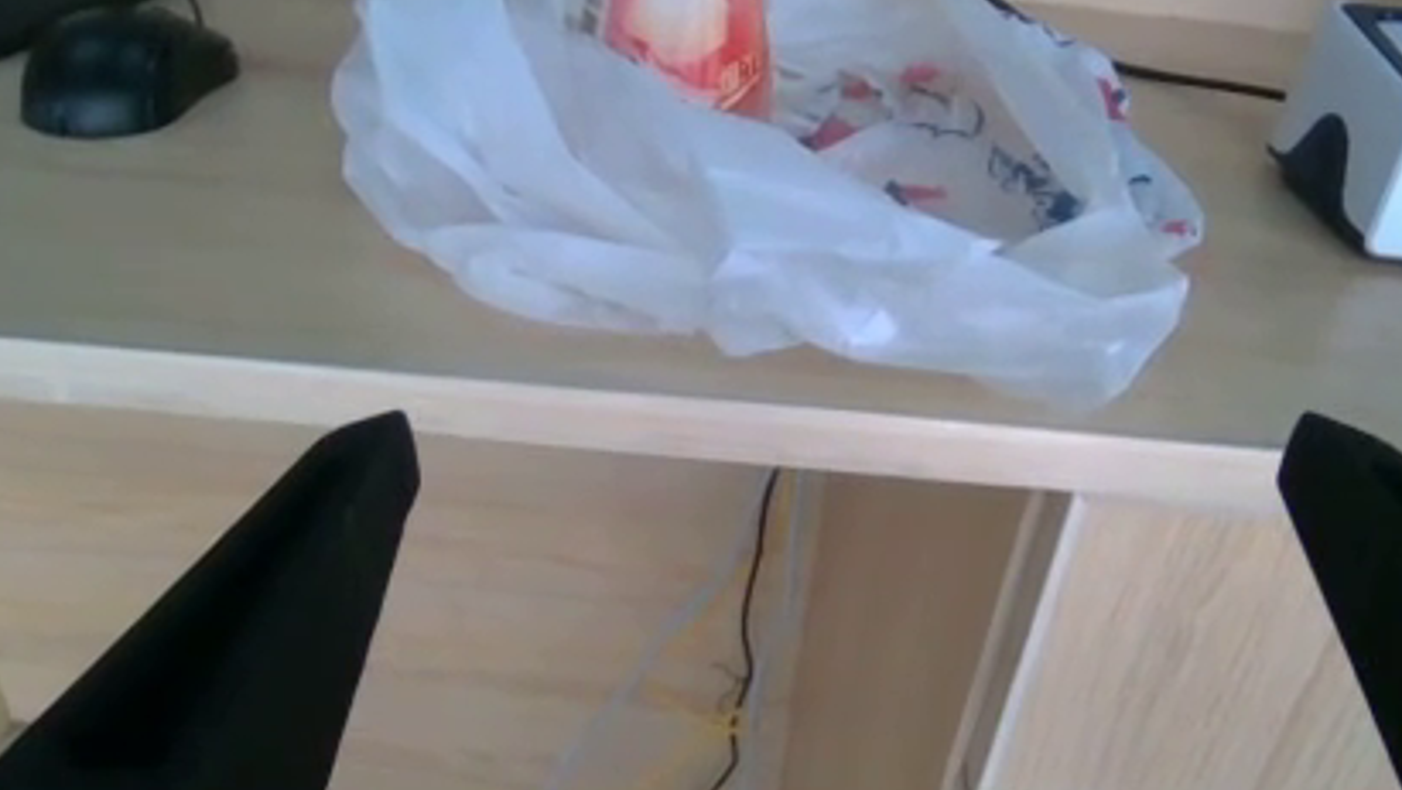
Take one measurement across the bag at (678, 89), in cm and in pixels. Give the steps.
Actual size ~ 27.2 cm
Edges: (358, 40), (1162, 165)
Apparent size = sqrt((1162 - 358)**2 + (165 - 40)**2) = 814 px
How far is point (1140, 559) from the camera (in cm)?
31.1
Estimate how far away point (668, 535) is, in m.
0.882
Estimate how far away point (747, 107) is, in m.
0.356
